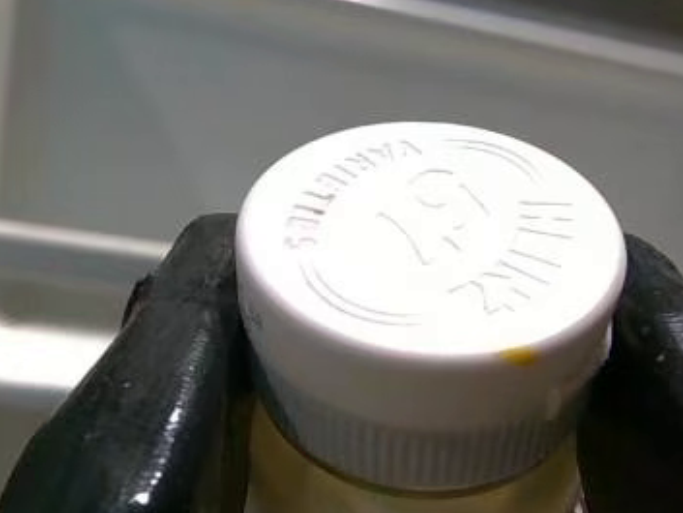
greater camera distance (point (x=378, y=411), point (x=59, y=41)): point (x=59, y=41)
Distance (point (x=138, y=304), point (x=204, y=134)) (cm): 20.9
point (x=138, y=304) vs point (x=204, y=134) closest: point (x=138, y=304)
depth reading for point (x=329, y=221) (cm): 7.5
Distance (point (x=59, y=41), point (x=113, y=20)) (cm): 1.9
